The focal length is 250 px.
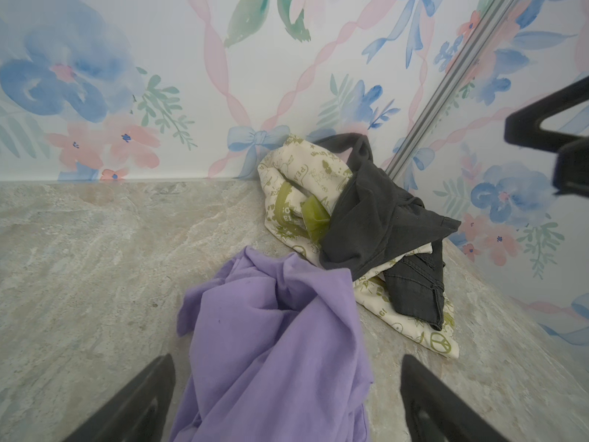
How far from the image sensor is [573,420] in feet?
1.29

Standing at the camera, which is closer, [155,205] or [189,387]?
[189,387]

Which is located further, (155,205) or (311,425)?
(155,205)

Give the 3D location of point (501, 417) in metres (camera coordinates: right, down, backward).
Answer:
(0.287, 0.256, -0.349)

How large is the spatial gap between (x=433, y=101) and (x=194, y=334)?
2.642 ft

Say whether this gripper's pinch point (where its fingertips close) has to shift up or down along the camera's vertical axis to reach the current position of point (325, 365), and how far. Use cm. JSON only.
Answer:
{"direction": "down", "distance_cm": 5.3}

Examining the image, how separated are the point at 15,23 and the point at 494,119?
34.59 inches

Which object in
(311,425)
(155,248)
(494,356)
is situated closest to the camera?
(311,425)

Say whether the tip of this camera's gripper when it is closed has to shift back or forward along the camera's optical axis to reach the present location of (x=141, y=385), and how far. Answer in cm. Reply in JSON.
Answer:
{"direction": "back", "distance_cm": 2.0}

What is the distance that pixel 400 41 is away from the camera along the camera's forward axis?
0.54 meters

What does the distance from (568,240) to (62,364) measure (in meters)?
0.87

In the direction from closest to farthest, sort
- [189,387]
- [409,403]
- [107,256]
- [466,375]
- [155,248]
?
1. [409,403]
2. [189,387]
3. [107,256]
4. [155,248]
5. [466,375]

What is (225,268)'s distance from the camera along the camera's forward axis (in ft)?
1.11

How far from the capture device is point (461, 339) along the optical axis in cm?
42.6

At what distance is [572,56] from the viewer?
0.53 metres

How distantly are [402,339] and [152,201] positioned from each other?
0.44m

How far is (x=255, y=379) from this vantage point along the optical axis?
0.593 ft

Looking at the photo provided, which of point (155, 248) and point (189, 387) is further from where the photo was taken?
point (155, 248)

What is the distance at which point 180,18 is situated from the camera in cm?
33.5

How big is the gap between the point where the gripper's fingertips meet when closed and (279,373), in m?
0.11

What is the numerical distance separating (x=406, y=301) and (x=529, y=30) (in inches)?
25.26

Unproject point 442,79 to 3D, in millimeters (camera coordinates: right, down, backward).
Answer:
(398, -356, -694)

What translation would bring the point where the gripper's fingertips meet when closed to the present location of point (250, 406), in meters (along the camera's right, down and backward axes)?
(-0.027, 0.072, -0.081)

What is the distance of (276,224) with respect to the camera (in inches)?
17.08

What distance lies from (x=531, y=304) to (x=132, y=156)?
2.970 ft

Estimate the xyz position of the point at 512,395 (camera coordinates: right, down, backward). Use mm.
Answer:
(331, 248, -383)

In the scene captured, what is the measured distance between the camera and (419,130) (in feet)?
2.49
